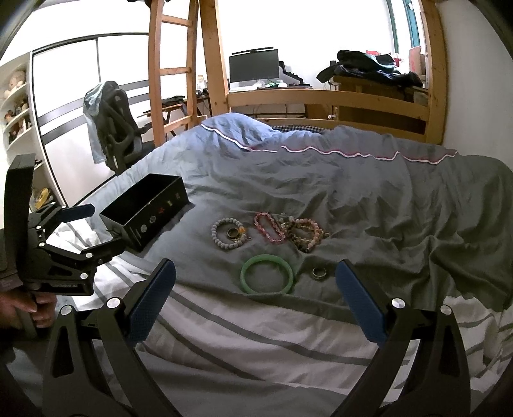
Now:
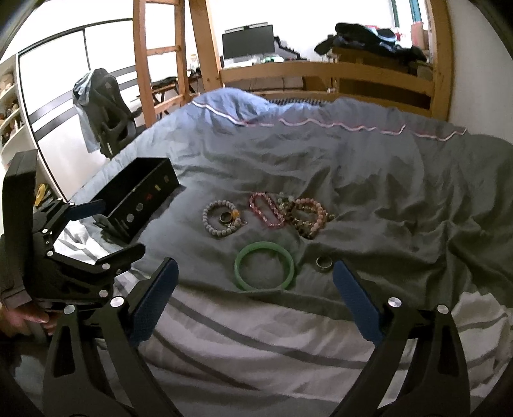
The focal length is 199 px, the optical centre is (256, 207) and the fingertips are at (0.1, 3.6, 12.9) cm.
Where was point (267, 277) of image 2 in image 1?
[269, 285]
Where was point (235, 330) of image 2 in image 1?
[241, 327]
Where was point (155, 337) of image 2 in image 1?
[168, 332]
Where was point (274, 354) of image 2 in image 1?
[275, 347]
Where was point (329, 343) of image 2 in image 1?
[323, 340]
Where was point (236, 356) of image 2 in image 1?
[241, 348]
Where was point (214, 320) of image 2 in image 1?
[222, 318]
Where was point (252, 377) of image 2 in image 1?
[255, 367]
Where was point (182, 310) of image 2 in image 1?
[193, 309]
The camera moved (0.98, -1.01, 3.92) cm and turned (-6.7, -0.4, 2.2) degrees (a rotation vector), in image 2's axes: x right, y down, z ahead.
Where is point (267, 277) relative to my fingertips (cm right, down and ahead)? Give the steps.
In image 1: (269, 285)
Lens distortion: small
Without the rotation = (269, 285) rotated by (6.7, 0.4, -2.2) degrees = (272, 259)
Disparity in y = 259 − 277 = -18 px
Pixels from centre = 259 − 207 = 52 px
Depth = (focal length × move down − pixels from centre × move ahead) / disparity = (199 × (-1.01) − 52 × 3.92) / (-18) = (-200.99 − 203.84) / (-18) = -404.83 / (-18) = 22.5 cm
Right of the camera ≈ 1.3 cm
Down from the camera ≈ 8.3 cm
From the fingertips = (right, down, depth) − fingertips = (1.3, 8.3, 22.5) − (0.1, 3.6, 12.9) = (1.2, 4.7, 9.6) cm
Between the fingers? no
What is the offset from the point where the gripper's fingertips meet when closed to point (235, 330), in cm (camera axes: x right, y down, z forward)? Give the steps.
In image 1: (241, 327)
Lens distortion: significant, but it mostly cancels in the depth
Without the rotation = (241, 327) rotated by (6.7, 0.4, -2.2) degrees = (247, 298)
Disparity in y = 298 − 330 = -32 px
Pixels from centre = 298 − 207 = 91 px
Depth = (focal length × move down − pixels from centre × move ahead) / disparity = (199 × (-1.01) − 91 × 3.92) / (-32) = (-200.99 − 356.72) / (-32) = -557.71 / (-32) = 17.4 cm
Right of the camera ≈ -2.1 cm
Down from the camera ≈ 12.6 cm
From the fingertips = (right, down, depth) − fingertips = (-2.1, 12.6, 17.4) − (0.1, 3.6, 12.9) = (-2.2, 9.0, 4.5) cm
Between the fingers? no
